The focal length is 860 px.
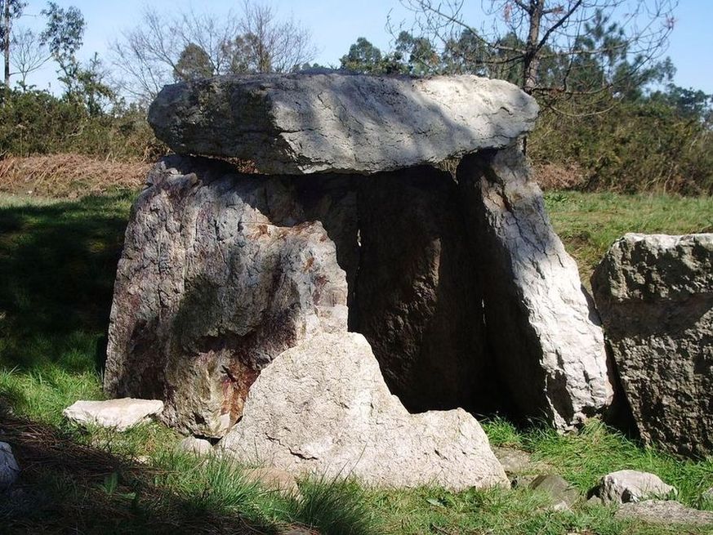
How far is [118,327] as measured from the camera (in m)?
5.57

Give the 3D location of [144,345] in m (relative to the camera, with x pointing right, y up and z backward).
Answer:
(-1.35, -0.49, -5.48)

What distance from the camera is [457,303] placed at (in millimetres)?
6426

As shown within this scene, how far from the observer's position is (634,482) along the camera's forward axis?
4445 mm

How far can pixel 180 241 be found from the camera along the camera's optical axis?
17.6ft

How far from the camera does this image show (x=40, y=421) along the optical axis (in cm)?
441

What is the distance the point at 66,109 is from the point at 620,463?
12.3 m

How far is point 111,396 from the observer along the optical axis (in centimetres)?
555

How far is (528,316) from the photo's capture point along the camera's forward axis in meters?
5.35

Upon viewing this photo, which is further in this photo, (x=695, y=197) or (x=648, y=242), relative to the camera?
(x=695, y=197)

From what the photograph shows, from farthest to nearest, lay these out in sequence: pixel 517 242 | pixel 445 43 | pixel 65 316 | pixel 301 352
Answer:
pixel 445 43 → pixel 65 316 → pixel 517 242 → pixel 301 352

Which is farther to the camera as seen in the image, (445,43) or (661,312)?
(445,43)

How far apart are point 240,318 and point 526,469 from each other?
188cm

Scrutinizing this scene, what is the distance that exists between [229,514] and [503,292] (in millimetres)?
2873

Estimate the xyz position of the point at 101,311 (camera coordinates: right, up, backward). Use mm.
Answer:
(-2004, -347, -6754)

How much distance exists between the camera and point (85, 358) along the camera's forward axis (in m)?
6.07

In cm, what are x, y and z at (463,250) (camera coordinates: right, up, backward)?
(79, 13, -635)

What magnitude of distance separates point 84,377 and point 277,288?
5.68ft

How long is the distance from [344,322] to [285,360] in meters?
0.47

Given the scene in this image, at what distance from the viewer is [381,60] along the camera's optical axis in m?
15.9

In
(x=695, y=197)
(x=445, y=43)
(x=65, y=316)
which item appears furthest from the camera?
(x=695, y=197)

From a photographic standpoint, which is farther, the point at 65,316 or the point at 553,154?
the point at 553,154

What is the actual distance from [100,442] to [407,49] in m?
8.37
